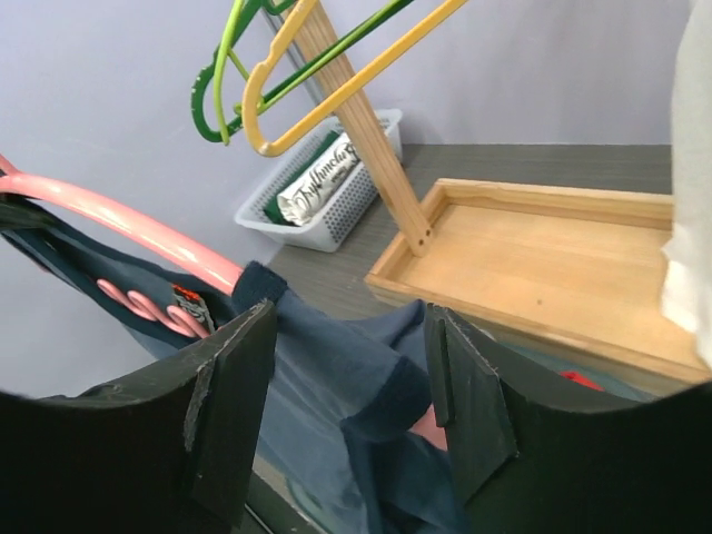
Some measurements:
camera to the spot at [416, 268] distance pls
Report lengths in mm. about 709 mm
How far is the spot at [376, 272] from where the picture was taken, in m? about 0.677 m
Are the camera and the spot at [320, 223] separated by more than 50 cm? yes
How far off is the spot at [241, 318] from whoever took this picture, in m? about 0.130 m
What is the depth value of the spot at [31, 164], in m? about 0.668 m
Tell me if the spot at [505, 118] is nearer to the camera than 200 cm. yes
